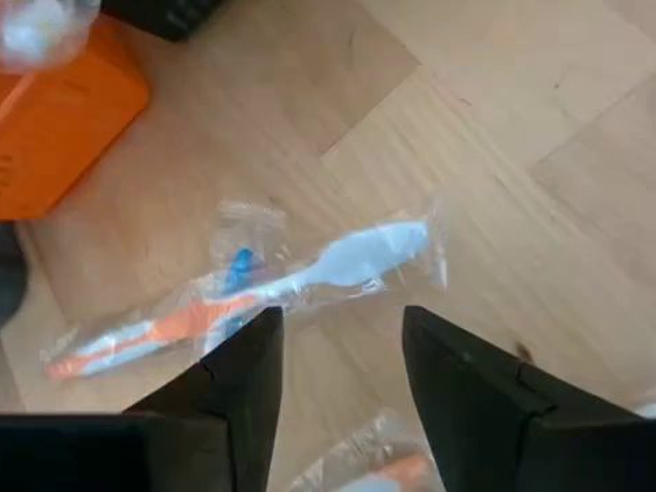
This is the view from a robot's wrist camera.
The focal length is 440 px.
> What is the lateral distance, with direction, from the gripper tips to the orange-and-blue toothbrush at 242,294 in cm? A rough figure will do. Reply in plain English.
Approximately 3 cm left.
